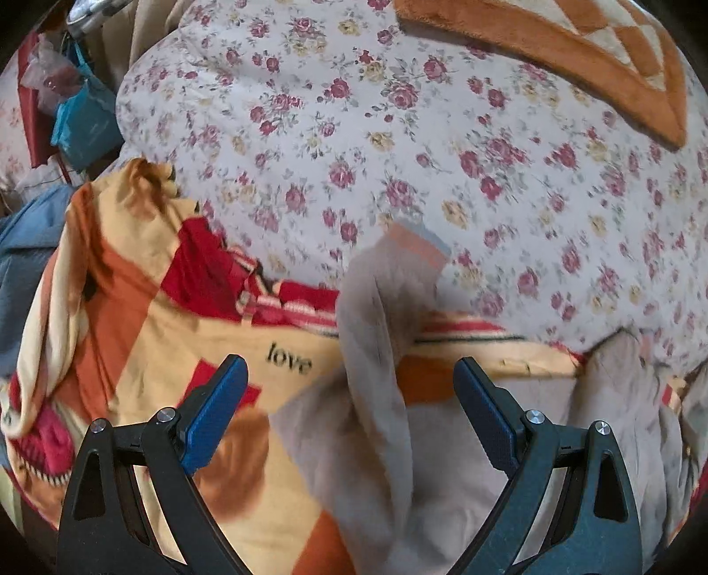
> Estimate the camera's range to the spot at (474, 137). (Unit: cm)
21.9 cm
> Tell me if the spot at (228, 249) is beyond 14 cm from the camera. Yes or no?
Yes
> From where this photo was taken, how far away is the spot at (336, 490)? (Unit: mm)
154 mm
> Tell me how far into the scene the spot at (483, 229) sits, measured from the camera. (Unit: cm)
24.0 cm
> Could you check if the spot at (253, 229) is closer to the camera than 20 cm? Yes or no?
No
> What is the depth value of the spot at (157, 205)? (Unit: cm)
27.2 cm
